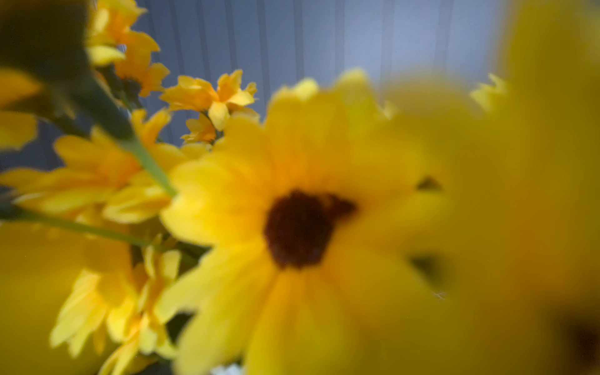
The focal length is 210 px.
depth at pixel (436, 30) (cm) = 29.1
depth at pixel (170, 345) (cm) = 7.3
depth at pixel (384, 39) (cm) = 31.3
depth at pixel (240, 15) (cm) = 37.2
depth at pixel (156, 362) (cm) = 7.1
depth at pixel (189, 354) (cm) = 5.5
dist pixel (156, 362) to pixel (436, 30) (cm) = 41.5
